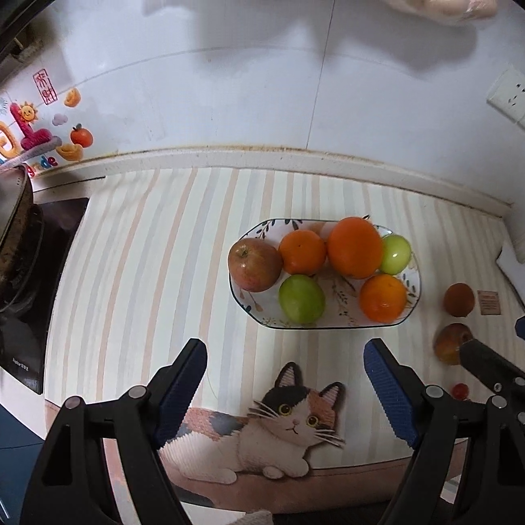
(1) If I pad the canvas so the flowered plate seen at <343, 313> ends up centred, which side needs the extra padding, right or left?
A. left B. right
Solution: B. right
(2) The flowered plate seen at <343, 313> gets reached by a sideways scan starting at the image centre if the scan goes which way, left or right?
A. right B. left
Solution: A. right
